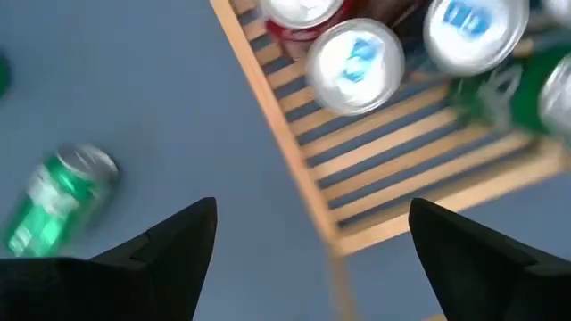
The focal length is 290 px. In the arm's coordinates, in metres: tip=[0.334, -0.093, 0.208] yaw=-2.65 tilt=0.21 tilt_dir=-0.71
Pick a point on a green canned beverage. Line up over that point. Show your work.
Green canned beverage: pixel (74, 178)
Where the gripper would land: (312, 148)
Gap right in the picture ≈ -0.227 m
Gap up in the picture ≈ -0.026 m
Picture right, in the arm's axes = (cos(yaw), sin(yaw)) = (cos(-2.65), sin(-2.65)) = (-0.882, -0.472)
Picture up, in the arm's axes = (-sin(yaw), cos(yaw)) = (0.472, -0.882)
Move = gap right · picture right + gap up · picture up = -0.227 · (-0.882, -0.472) + (-0.026) · (0.472, -0.882) = (0.188, 0.130) m
Goal = tip + move = (0.334, -0.093) + (0.188, 0.130) = (0.522, 0.037) m
Distance to move = √(0.188² + 0.130²) = 0.229 m
Lined up to begin with (within 0.02 m)? 0.229 ≥ 0.02, so no
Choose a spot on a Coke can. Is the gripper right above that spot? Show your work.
Coke can: pixel (298, 19)
Where the gripper would land: (312, 148)
Gap right in the picture ≈ -0.011 m
Gap up in the picture ≈ 0.092 m
Picture right, in the arm's axes = (cos(yaw), sin(yaw)) = (cos(-2.65), sin(-2.65)) = (-0.882, -0.472)
Picture up, in the arm's axes = (-sin(yaw), cos(yaw)) = (0.472, -0.882)
Move = gap right · picture right + gap up · picture up = -0.011 · (-0.882, -0.472) + 0.092 · (0.472, -0.882) = (0.053, -0.076) m
Goal = tip + move = (0.334, -0.093) + (0.053, -0.076) = (0.387, -0.169) m
Distance to move = √(0.053² + (-0.076)²) = 0.093 m
Lined up (within 0.02 m)? 0.093 ≥ 0.02, so no
